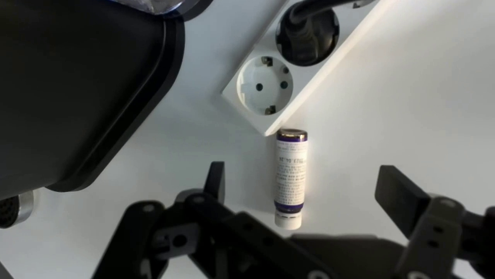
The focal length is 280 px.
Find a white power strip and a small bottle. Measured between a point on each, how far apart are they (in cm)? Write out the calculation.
White power strip: at (267, 87), depth ≈ 20.7 cm
Small bottle: at (291, 174), depth ≈ 21.4 cm
Gap in the image plane ≈ 6.7 cm
Depth gap = 21.4 − 20.7 = 0.7 cm
Total distance = √(gap in the image plane² + depth gap²) = √(6.7² + 0.7²) = 6.7 cm
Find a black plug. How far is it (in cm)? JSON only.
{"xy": [307, 36], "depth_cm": 15.0}
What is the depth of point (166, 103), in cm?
26.6
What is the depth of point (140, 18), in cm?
22.1
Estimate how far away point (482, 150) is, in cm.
18.5
